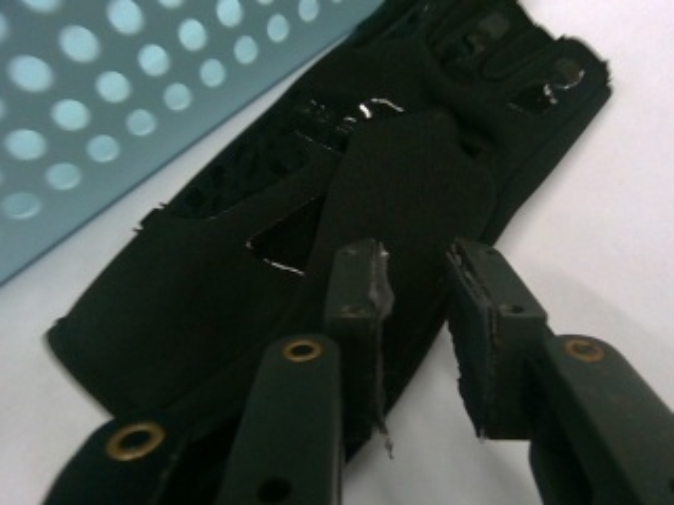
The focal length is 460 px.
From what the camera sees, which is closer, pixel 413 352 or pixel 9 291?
pixel 413 352

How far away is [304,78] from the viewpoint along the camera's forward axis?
0.555 feet

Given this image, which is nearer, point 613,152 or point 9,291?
point 613,152

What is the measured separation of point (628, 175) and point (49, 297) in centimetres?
19.3

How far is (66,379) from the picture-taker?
0.472 feet

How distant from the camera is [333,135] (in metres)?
0.150

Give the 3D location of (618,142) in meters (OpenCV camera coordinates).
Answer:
(0.093, -0.037, 0.143)

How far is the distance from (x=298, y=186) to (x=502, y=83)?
0.074 meters

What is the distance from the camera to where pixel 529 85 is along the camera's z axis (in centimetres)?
14.1

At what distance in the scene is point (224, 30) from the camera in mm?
156

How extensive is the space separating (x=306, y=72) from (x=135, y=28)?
0.188 ft

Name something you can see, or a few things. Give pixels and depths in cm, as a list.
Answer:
- black glove [352, 190]: 12.8 cm
- teal basket [57, 116]: 14.1 cm

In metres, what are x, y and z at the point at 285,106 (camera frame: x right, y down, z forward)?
(-0.018, -0.052, 0.164)

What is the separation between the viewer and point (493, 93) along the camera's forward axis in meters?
0.140

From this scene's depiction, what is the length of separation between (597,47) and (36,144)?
19.3 centimetres

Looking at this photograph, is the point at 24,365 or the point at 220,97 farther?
the point at 220,97

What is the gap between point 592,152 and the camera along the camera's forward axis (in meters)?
0.143

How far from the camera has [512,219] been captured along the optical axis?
13.5cm
